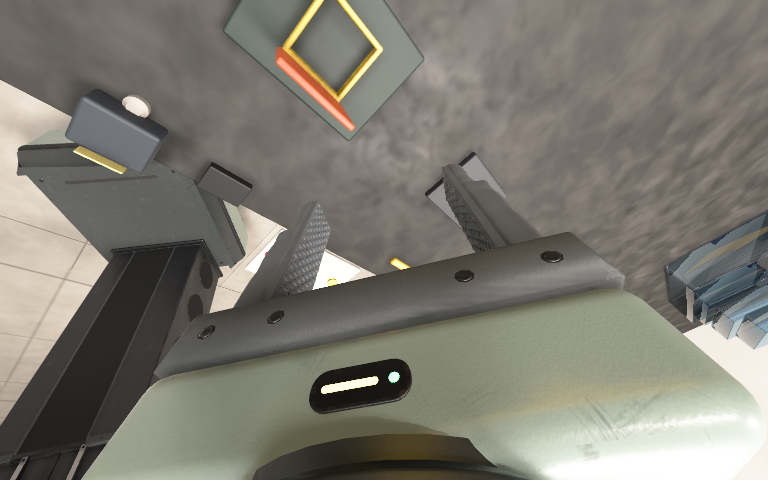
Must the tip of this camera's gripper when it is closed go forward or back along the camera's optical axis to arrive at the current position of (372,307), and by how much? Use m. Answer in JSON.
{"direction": "back", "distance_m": 0.116}

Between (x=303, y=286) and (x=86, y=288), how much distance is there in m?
2.014

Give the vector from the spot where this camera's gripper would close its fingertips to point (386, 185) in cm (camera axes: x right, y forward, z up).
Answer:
(0.4, 21.2, 5.1)

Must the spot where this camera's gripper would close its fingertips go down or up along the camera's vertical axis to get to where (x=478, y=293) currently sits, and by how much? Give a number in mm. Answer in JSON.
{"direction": "down", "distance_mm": 38}

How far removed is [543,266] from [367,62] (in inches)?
10.80

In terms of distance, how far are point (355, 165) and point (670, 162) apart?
0.563 m

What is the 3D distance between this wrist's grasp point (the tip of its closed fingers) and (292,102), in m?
0.193

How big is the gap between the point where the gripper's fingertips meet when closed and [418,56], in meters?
0.196

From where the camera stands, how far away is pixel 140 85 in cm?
26.1

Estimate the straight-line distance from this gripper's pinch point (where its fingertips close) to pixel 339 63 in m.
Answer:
0.180

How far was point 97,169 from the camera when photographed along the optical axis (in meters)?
0.836

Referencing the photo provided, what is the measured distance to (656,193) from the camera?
0.546m

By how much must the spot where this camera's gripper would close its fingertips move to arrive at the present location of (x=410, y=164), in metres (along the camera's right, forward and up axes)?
(0.037, 0.197, 0.077)

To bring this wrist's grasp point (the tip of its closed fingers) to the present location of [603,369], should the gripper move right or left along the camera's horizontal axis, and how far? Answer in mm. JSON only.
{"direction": "right", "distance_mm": 34}

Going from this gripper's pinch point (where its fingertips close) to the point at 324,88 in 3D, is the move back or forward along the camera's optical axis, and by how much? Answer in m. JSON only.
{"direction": "forward", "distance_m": 0.090}

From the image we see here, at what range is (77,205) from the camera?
89.3cm

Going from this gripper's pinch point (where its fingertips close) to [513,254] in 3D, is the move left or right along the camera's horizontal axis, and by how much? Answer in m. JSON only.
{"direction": "right", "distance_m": 0.033}

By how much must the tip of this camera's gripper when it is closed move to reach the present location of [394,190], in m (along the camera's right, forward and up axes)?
(0.016, 0.221, 0.046)

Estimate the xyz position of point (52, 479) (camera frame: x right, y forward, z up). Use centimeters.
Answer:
(-68.8, 57.7, -49.7)

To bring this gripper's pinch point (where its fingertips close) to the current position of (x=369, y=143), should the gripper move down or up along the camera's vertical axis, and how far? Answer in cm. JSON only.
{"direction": "up", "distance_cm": 9.5}
